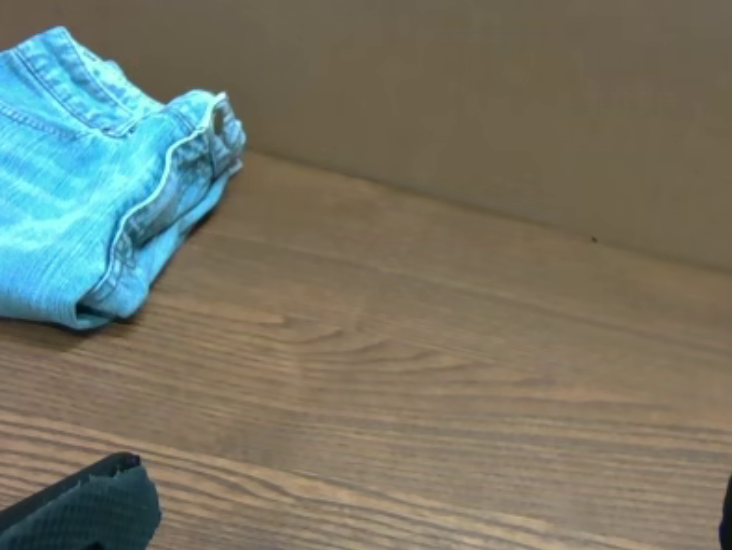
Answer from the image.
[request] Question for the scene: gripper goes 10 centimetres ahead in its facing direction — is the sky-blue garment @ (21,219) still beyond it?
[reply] yes
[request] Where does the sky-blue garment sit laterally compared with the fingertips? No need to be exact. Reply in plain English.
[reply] 26 centimetres left or so.
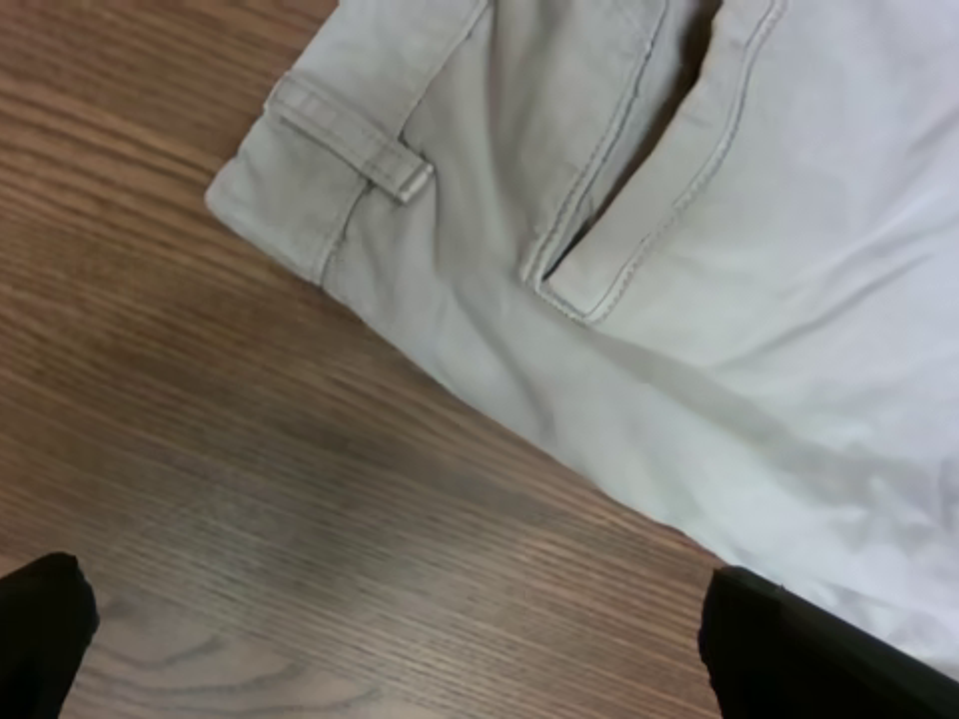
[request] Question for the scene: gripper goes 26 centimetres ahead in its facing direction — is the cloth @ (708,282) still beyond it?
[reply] no
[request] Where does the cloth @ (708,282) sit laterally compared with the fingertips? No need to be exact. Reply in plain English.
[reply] 10 centimetres right or so.
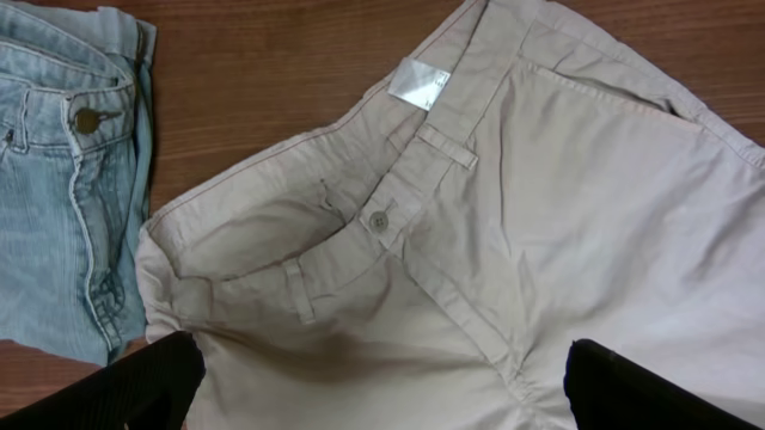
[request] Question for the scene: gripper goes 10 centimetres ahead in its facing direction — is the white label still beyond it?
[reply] yes
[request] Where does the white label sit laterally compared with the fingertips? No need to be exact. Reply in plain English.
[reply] 3 centimetres right or so.
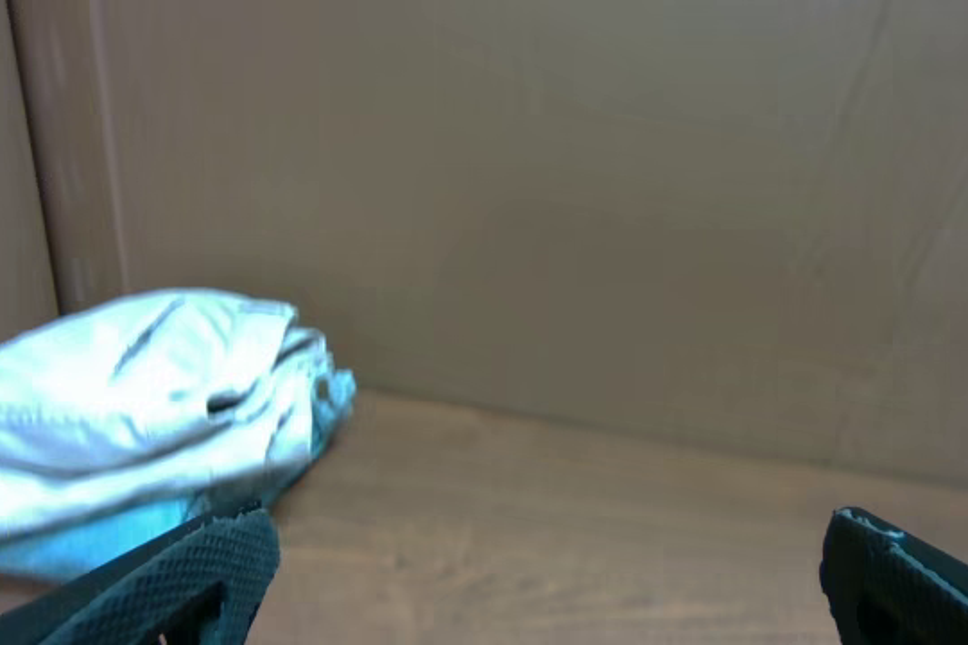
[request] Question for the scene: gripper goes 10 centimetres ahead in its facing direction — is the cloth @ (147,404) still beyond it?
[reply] yes
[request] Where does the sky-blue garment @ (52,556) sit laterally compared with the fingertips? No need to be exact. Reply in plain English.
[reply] 28 centimetres left or so.
